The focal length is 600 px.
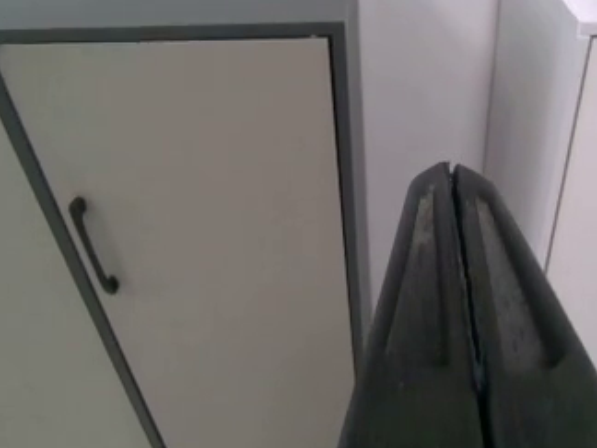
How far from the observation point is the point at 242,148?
0.494m

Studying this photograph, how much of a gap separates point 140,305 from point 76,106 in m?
0.206

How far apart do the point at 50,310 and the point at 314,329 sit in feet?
0.825

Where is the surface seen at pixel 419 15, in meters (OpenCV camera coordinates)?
(0.142, -0.245, 0.689)

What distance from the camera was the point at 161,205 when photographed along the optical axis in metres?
0.531

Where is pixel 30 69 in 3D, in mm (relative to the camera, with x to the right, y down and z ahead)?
(-191, -113, 473)

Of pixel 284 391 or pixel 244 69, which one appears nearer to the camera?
pixel 244 69

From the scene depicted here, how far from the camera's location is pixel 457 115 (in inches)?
30.29

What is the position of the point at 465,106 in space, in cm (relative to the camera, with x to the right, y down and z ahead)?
(21.8, -15.4, 76.0)

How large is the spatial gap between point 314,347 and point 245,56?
1.010ft

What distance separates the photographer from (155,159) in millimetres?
506

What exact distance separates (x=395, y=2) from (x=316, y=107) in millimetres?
290

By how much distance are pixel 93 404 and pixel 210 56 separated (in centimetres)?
43.8

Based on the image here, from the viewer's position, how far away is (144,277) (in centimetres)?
58.6

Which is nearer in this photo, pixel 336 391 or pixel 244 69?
pixel 244 69

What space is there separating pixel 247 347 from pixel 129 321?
115mm

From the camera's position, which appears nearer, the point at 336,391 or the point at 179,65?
the point at 179,65

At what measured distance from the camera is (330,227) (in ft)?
1.742

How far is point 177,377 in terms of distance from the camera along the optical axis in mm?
668

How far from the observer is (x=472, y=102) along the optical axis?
75.7cm

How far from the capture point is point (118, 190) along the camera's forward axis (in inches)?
20.75
